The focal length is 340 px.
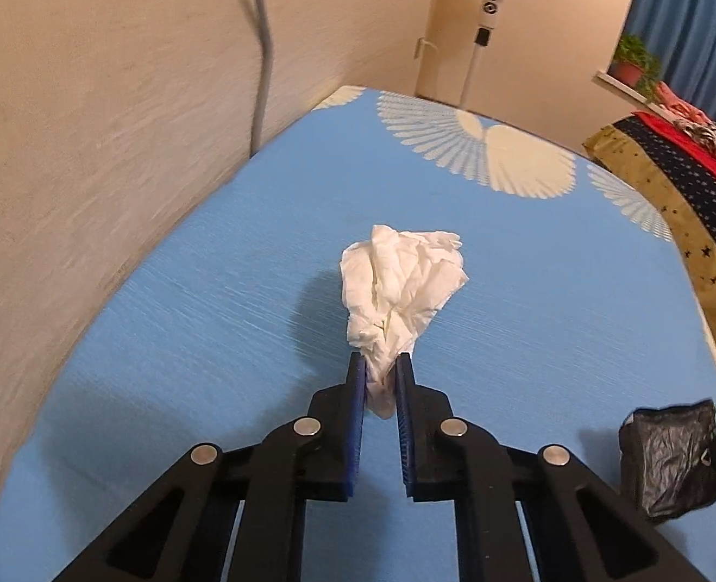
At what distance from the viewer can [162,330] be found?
0.148 meters

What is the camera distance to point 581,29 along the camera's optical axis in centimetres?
81.9

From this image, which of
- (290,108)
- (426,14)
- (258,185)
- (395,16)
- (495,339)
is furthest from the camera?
(426,14)

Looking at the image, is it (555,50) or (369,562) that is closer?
(369,562)

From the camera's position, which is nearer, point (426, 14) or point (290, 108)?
point (290, 108)

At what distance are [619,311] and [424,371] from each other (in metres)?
0.180

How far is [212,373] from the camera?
0.463ft

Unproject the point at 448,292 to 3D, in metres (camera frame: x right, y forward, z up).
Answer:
(0.038, 0.139, -0.001)

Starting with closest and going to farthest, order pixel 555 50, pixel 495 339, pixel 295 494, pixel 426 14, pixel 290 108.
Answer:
pixel 295 494 → pixel 495 339 → pixel 290 108 → pixel 426 14 → pixel 555 50

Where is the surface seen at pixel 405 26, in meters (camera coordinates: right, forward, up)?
(0.107, 0.645, 0.667)

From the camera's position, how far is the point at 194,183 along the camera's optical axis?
208 mm

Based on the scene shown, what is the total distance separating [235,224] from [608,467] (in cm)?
26.6

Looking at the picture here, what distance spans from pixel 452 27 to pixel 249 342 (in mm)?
1462

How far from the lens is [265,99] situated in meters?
0.242

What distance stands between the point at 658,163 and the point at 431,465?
94.6cm

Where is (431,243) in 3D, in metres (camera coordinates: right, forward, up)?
(0.034, 0.151, 0.022)

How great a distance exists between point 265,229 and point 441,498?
18.2 centimetres

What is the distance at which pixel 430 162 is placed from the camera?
30.4 centimetres

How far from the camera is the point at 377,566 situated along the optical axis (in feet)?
0.320

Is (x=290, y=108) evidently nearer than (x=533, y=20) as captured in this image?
Yes

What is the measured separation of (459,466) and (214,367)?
11.8 centimetres

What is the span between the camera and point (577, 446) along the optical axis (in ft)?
0.443

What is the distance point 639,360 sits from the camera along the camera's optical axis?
17.4cm
